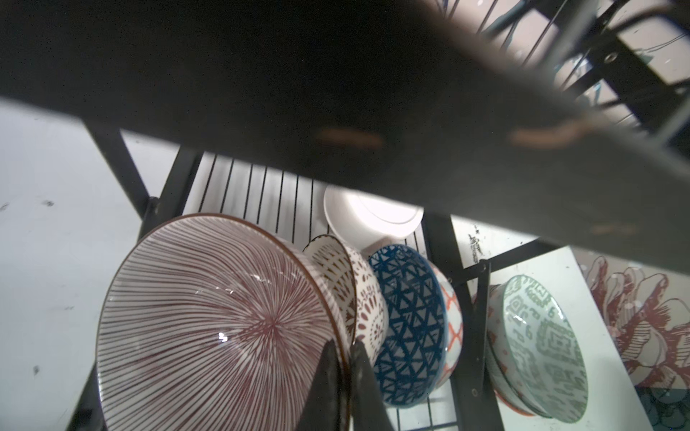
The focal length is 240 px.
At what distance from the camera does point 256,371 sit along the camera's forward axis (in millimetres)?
128

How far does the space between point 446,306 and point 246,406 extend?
0.129 metres

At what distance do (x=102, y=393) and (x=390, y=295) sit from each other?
6.58 inches

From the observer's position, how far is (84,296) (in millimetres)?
185

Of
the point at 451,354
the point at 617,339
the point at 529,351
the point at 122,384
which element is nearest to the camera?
the point at 122,384

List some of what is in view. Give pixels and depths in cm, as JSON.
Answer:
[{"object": "brown-dotted bowl", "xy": [358, 295], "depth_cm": 13.6}, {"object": "orange-red lattice bowl", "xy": [454, 317], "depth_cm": 16.8}, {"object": "grey-green bowl", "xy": [541, 355], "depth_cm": 26.4}, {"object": "white bowl", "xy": [373, 220], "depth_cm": 23.3}, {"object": "blue triangle bowl", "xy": [407, 328], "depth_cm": 17.6}]

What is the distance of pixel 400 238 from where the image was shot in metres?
0.244

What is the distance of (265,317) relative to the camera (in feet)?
0.437

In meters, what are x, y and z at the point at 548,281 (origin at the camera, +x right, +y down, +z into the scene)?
(0.358, 0.114, 0.423)

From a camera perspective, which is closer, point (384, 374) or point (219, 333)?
point (219, 333)

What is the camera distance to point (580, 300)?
436mm

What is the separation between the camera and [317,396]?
6.6 cm

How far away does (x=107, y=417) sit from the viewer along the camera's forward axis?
10.2 cm

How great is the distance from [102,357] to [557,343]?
376 millimetres

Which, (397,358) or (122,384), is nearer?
(122,384)

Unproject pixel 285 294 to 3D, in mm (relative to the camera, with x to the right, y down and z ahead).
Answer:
(-30, 40, 126)

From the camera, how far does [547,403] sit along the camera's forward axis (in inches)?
8.82

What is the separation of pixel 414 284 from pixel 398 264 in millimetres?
22
